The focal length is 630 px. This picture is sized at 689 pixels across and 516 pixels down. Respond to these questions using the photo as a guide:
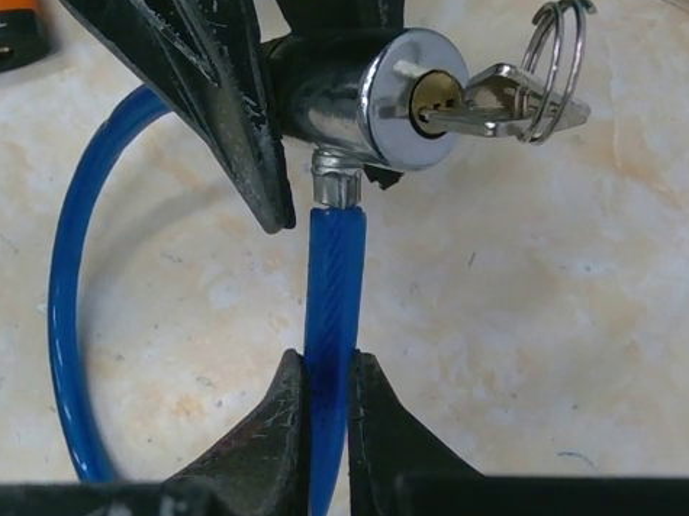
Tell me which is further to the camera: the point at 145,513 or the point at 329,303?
the point at 329,303

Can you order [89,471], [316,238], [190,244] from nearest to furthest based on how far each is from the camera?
[316,238] → [89,471] → [190,244]

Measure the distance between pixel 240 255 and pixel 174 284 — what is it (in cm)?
3.4

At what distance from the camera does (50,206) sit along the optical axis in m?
0.314

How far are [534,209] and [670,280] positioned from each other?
2.90 inches

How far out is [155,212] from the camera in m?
0.312

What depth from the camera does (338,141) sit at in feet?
0.372

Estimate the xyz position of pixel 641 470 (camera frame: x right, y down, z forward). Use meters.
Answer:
(0.136, 0.097, 0.280)

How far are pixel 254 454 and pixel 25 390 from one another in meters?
0.254

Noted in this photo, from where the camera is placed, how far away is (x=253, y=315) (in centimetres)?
29.9

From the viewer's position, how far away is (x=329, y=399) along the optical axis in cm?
13.0

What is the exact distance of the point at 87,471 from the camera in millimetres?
278

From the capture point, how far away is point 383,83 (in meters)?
0.103

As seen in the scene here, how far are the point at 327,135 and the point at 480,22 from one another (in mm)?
249

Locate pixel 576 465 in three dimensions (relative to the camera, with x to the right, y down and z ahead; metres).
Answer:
(0.106, 0.095, 0.281)

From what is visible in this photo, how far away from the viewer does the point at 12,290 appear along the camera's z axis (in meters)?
0.305

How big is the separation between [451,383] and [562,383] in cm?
5.2

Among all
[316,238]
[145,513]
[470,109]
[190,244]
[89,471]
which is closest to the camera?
[145,513]

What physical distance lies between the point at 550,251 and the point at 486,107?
0.714ft

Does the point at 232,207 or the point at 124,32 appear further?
the point at 232,207

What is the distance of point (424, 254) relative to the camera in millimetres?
304

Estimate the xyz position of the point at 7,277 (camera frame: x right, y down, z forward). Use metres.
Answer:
(-0.164, 0.010, 0.307)

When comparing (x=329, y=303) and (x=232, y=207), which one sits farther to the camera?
(x=232, y=207)
